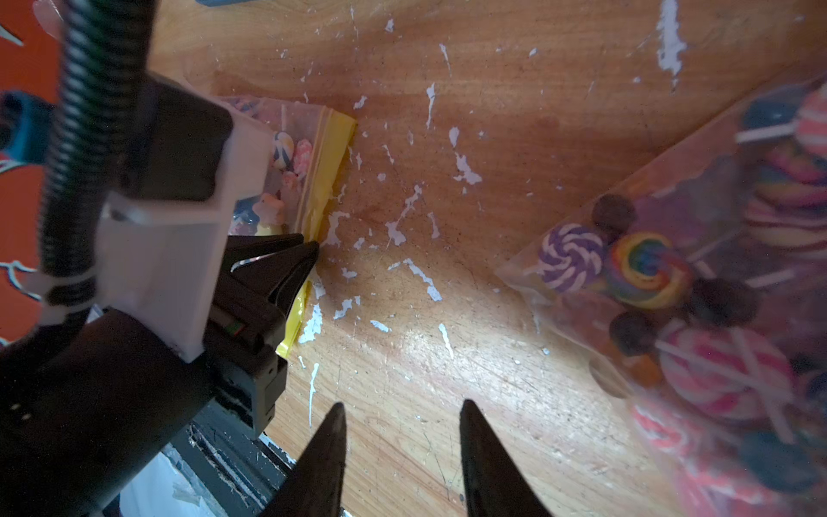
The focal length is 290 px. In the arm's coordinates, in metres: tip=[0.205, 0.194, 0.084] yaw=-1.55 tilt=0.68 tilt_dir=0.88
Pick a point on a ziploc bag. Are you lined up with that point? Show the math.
Ziploc bag: at (679, 277)
Going straight down, the gripper lands at: (477, 347)
Gap right in the picture ≈ 0.076 m
Gap up in the picture ≈ 0.043 m
Picture right, in the arm's axes = (cos(yaw), sin(yaw)) = (cos(-1.55), sin(-1.55)) = (0.021, -1.000)
Picture up, in the arm's axes = (-sin(yaw), cos(yaw)) = (1.000, 0.021)
Move = gap right × picture right + gap up × picture up = 0.076 × (0.021, -1.000) + 0.043 × (1.000, 0.021) = (0.045, -0.075) m
Goal = tip + move = (0.205, 0.194) + (0.045, -0.075) = (0.250, 0.119) m
Distance to move = √(0.045² + (-0.075)²) = 0.087 m
Lined up (within 0.02 m)? 0.087 ≥ 0.02, so no
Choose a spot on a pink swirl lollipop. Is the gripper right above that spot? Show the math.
Pink swirl lollipop: at (719, 393)
Going straight down, the gripper lands at: (477, 347)
Gap right in the picture ≈ 0.085 m
Gap up in the picture ≈ 0.010 m (measured parallel to the ground, though from here the point appears below the landing spot)
Picture right, in the arm's axes = (cos(yaw), sin(yaw)) = (cos(-1.55), sin(-1.55)) = (0.021, -1.000)
Picture up, in the arm's axes = (-sin(yaw), cos(yaw)) = (1.000, 0.021)
Move = gap right × picture right + gap up × picture up = 0.085 × (0.021, -1.000) + 0.010 × (1.000, 0.021) = (0.012, -0.085) m
Goal = tip + move = (0.205, 0.194) + (0.012, -0.085) = (0.217, 0.109) m
Distance to move = √(0.012² + (-0.085)²) = 0.086 m
Lined up (within 0.02 m)? 0.086 ≥ 0.02, so no
